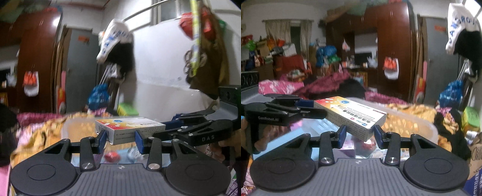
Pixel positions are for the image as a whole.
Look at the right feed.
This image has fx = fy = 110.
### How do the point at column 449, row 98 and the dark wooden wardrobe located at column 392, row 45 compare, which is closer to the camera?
point at column 449, row 98

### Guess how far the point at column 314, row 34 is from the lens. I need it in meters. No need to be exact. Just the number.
3.1

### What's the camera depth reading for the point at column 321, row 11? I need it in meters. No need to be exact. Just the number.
2.9

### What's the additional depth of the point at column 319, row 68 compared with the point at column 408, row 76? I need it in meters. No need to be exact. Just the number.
1.0

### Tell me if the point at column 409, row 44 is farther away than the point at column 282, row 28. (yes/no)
No

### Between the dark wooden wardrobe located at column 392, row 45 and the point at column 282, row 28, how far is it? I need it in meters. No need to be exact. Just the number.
3.2

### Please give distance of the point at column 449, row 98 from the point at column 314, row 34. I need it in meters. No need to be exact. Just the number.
4.0

